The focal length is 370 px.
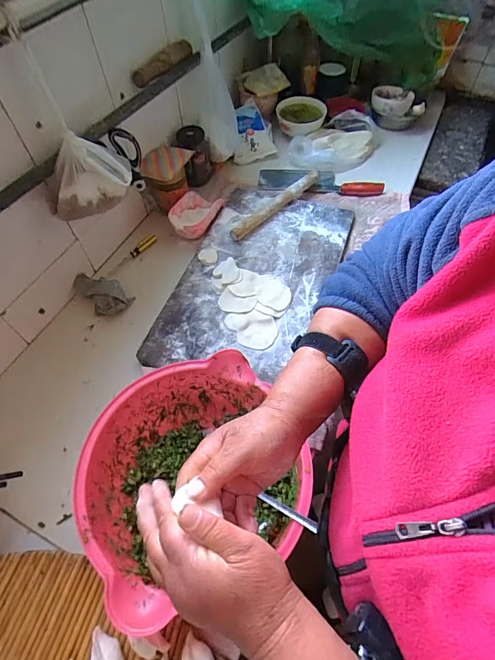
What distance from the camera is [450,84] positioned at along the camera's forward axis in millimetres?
1155

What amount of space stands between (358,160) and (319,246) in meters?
0.394

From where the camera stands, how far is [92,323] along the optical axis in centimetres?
70.5

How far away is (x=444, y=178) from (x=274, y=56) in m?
0.697

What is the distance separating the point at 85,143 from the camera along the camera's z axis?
1.836 ft

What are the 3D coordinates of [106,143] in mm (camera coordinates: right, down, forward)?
(-244, -324, 642)

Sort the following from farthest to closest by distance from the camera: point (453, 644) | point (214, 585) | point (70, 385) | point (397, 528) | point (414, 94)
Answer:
point (414, 94) → point (70, 385) → point (214, 585) → point (397, 528) → point (453, 644)

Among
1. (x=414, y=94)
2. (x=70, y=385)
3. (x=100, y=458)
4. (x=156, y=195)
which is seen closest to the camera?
(x=100, y=458)

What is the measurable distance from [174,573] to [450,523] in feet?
0.626

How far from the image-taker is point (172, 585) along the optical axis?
0.269m

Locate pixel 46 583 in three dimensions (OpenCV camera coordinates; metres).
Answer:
(-0.248, 0.314, 0.458)

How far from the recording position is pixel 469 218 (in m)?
0.252

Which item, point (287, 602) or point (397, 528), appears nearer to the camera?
point (397, 528)

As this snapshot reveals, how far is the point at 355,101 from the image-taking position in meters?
1.235

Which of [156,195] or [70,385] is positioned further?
[156,195]

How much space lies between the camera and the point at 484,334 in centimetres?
22.7

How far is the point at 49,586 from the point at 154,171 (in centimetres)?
72.6

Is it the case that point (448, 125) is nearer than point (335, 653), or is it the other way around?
point (335, 653)

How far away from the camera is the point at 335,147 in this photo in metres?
1.002

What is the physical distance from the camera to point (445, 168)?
3.312 feet

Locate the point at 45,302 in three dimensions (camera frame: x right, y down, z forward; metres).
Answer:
(-0.371, -0.051, 0.683)

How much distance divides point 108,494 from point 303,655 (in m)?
0.340

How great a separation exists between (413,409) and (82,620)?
46.6 centimetres
